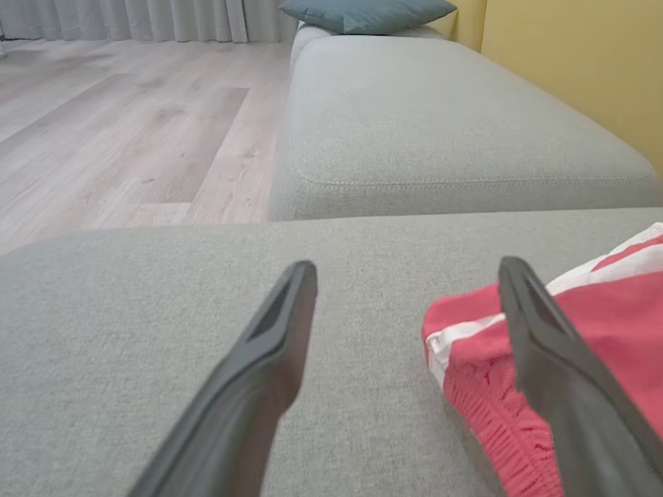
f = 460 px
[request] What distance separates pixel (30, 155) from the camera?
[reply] 1.56 meters.
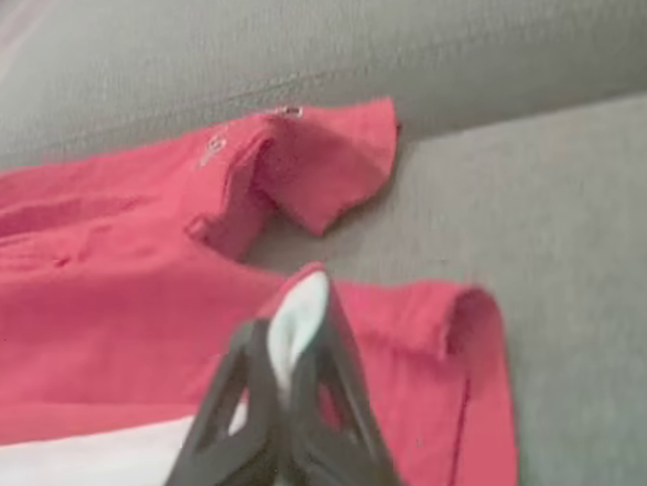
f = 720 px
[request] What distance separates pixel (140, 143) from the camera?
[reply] 0.47 meters.
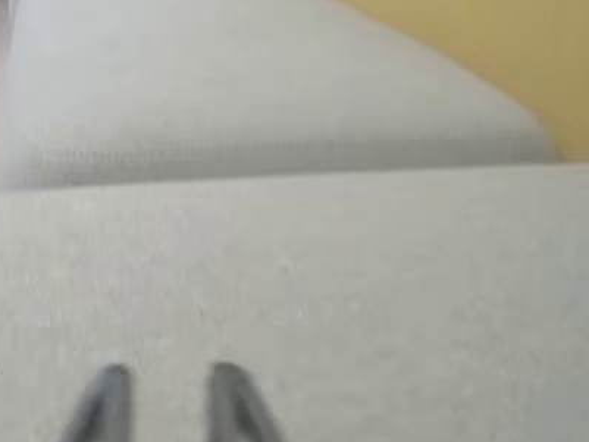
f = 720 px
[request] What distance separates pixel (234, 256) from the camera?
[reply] 0.38 meters.
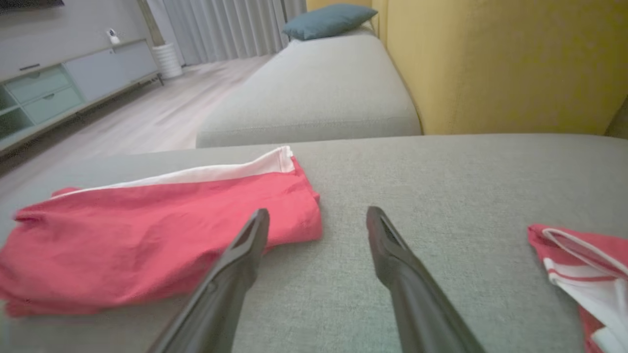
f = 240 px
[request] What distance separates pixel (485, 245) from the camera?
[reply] 0.19 meters.
